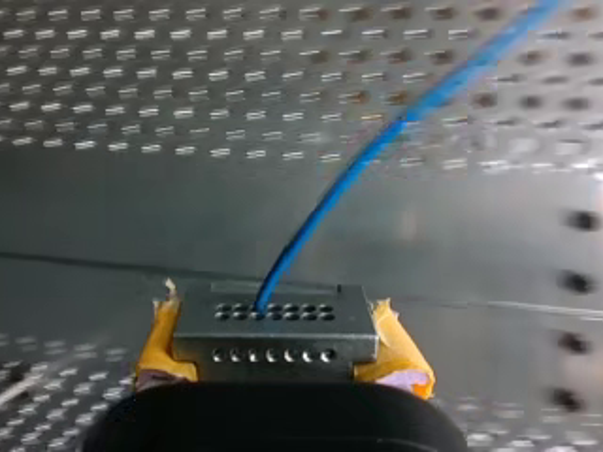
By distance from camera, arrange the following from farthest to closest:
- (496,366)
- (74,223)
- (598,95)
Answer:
(74,223)
(496,366)
(598,95)

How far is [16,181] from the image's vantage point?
1.073ft

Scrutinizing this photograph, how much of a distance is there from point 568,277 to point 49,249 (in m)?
0.281

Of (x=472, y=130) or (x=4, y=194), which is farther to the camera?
(x=4, y=194)

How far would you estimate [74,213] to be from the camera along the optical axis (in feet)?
1.061

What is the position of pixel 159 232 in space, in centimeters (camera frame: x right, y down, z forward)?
(-8.0, 0.4, 31.6)

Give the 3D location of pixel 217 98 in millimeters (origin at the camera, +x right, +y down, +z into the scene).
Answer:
(-44, -67, 299)

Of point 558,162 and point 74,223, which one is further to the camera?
point 74,223

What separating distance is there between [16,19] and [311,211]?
197 millimetres

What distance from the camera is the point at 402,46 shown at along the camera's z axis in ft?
0.920

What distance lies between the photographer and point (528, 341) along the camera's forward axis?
289 mm

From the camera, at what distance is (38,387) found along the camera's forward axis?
13.57 inches

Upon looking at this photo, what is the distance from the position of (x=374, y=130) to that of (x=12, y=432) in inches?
11.56

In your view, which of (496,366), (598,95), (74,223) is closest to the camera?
(598,95)

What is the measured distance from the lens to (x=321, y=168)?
0.968ft

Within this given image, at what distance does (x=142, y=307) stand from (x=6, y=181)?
11.0 cm

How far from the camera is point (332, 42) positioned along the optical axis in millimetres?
285

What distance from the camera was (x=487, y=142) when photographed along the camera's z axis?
28.0cm

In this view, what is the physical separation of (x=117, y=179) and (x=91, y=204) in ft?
0.074

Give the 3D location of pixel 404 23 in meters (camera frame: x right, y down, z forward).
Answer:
(0.049, -0.097, 0.279)

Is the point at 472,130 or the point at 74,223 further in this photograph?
the point at 74,223

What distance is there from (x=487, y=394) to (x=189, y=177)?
0.193 metres

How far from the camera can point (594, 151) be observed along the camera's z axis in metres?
0.273
